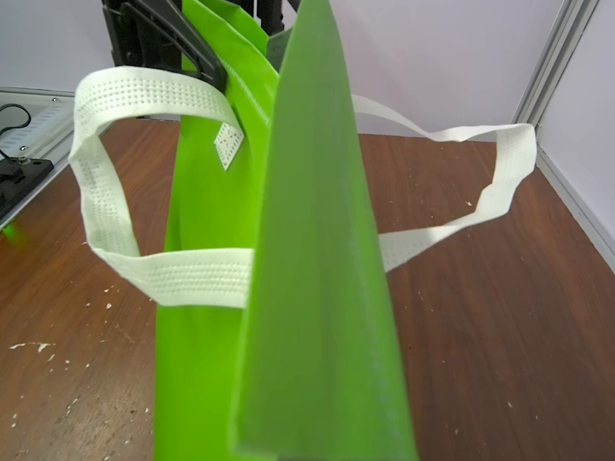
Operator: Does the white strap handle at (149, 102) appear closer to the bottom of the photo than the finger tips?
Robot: no
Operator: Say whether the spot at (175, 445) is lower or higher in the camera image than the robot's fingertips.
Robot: lower
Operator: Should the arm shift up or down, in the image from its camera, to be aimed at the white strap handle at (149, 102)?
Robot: up
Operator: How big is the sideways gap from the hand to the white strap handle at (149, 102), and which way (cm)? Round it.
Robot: left: 6
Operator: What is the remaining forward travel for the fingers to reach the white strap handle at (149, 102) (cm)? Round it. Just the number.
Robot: 6
